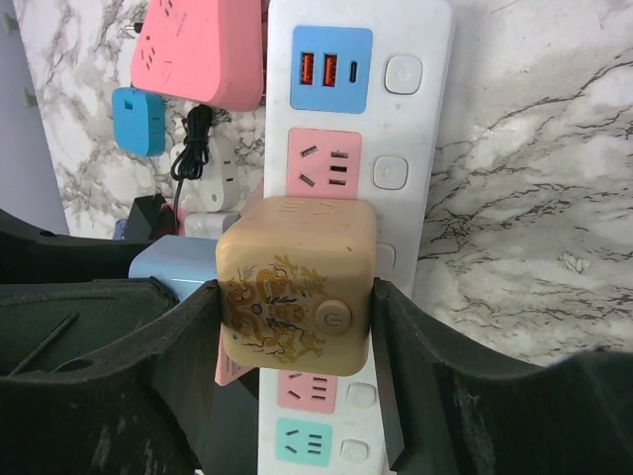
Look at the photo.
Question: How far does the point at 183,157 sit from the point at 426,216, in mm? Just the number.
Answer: 172

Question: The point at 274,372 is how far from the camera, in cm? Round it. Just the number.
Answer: 22

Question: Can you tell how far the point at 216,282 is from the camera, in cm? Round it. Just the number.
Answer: 14

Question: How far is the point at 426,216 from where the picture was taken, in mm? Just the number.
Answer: 207

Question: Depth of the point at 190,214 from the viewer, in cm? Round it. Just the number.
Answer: 30

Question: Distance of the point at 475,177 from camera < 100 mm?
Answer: No

